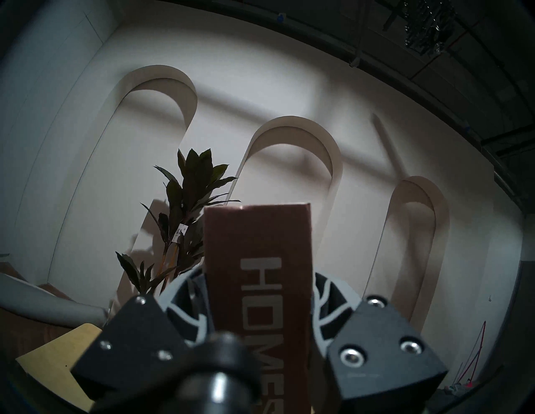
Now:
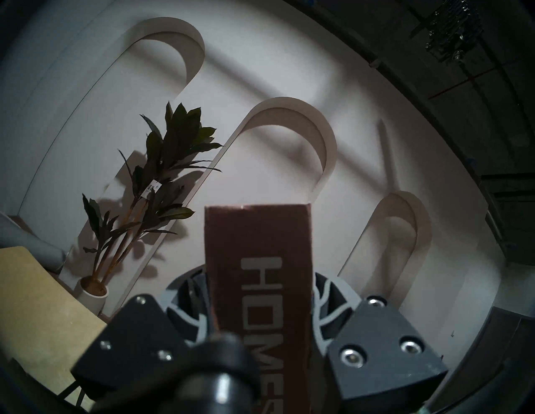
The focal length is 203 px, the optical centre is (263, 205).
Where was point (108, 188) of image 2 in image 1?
[137, 239]
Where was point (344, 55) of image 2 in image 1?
[325, 62]
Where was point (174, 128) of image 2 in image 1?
[190, 172]
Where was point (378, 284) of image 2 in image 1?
[411, 270]
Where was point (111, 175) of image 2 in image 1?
[137, 227]
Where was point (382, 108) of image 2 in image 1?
[372, 103]
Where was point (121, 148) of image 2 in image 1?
[142, 201]
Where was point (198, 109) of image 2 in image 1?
[208, 151]
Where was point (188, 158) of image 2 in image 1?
[206, 196]
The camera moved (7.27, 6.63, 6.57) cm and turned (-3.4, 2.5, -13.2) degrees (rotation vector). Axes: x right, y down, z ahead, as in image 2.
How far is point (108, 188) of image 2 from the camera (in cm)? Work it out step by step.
Same point in image 1: (137, 239)
Lens distortion: too large to triangulate
Depth ≈ 128.9 cm
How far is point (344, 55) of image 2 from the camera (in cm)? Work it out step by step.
Same point in image 1: (325, 62)
Lens distortion: too large to triangulate
Depth ≈ 165.3 cm
